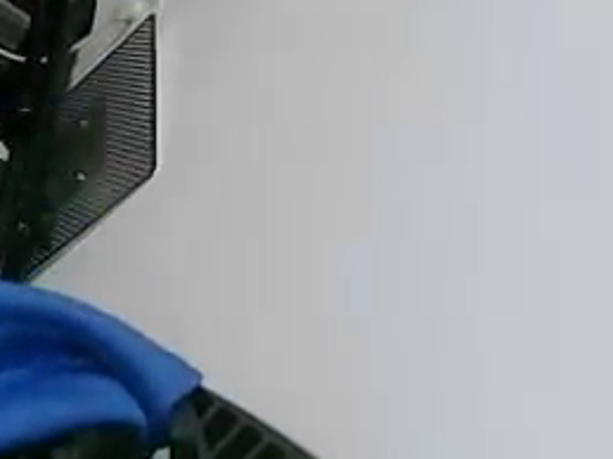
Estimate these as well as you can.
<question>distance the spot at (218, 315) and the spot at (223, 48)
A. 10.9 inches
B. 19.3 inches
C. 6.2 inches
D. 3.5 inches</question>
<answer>A. 10.9 inches</answer>
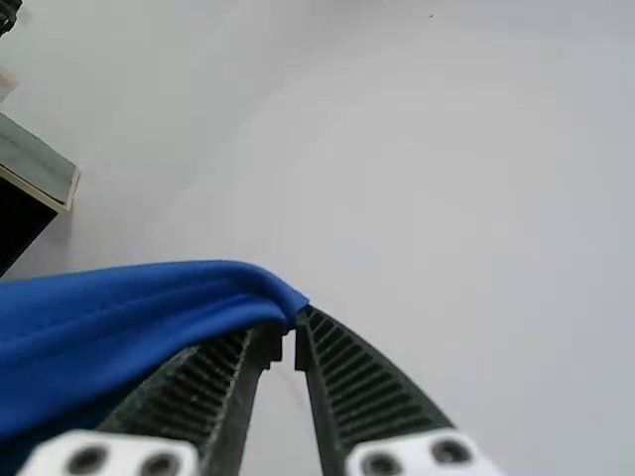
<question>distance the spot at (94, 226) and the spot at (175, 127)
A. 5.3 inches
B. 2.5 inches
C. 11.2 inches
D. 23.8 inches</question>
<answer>C. 11.2 inches</answer>
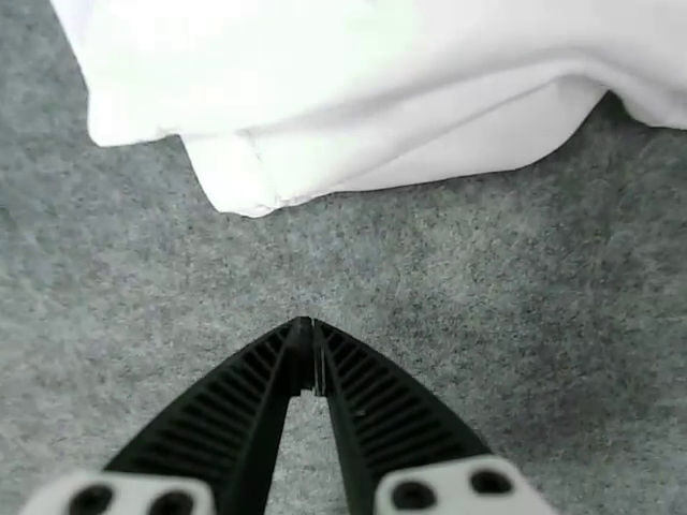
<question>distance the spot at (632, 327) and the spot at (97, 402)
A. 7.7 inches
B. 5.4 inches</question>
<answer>A. 7.7 inches</answer>
